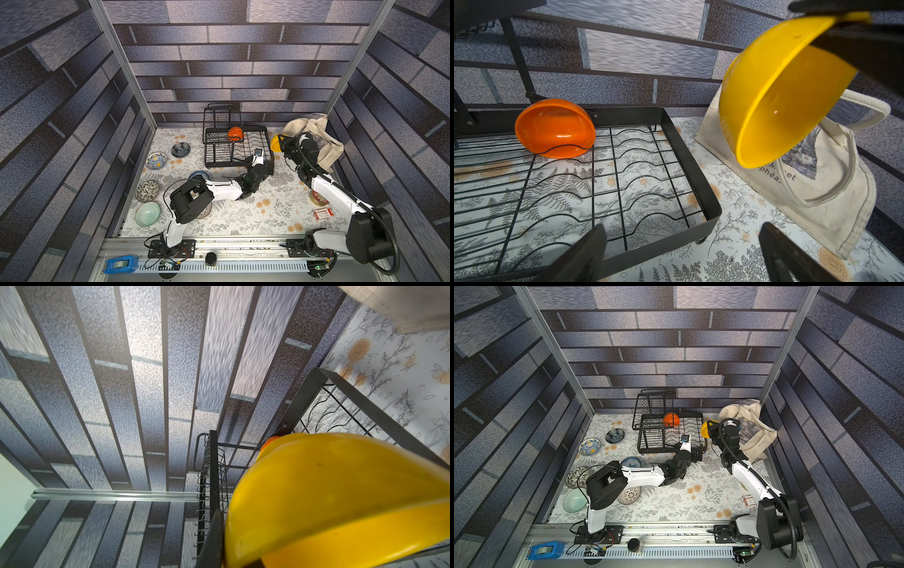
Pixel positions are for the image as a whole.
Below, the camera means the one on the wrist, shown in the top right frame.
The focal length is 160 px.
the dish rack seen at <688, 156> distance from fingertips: 8.0 inches.
